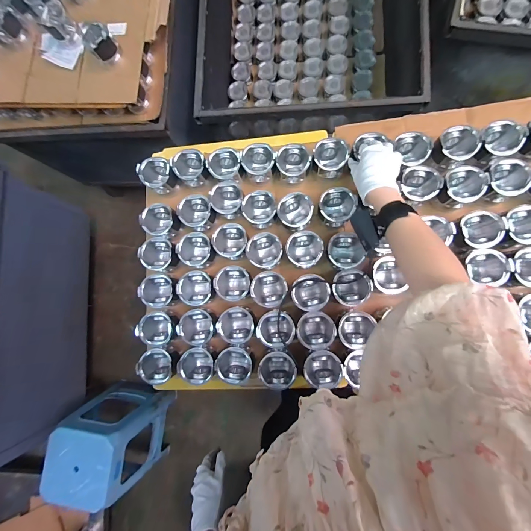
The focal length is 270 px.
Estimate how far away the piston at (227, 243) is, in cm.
66.6
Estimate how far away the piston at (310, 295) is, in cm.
63.2
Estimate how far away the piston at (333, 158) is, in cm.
66.4
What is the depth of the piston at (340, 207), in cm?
64.7
